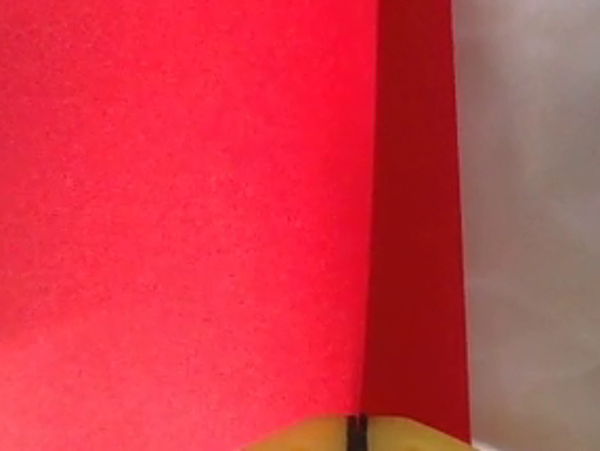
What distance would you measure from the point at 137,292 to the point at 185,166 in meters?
0.019

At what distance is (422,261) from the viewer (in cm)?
9.5

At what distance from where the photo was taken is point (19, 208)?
4.45 inches

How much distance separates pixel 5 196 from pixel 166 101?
0.030 m

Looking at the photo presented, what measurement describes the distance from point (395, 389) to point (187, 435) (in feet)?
0.100

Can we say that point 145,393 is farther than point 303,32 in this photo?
Yes

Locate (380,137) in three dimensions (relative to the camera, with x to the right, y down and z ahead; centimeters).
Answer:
(0.9, -1.0, 9.0)

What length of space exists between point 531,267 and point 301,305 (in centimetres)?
2.7

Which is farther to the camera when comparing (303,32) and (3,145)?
(3,145)

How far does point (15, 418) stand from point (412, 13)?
0.272 ft

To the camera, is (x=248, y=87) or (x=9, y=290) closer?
(x=248, y=87)

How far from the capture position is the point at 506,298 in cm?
9.4

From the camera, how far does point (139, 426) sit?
0.116m

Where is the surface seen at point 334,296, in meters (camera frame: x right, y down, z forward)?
(0.004, 0.008, 0.097)

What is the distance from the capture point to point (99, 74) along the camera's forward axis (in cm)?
10.2

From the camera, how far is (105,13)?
9.9cm

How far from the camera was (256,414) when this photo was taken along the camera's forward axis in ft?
0.351

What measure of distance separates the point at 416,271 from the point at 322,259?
1.1cm

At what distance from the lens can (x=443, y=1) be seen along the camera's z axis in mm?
87

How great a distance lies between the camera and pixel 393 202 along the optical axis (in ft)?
0.303

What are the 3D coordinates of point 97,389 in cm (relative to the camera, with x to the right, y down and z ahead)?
(-2.7, 2.2, 11.7)
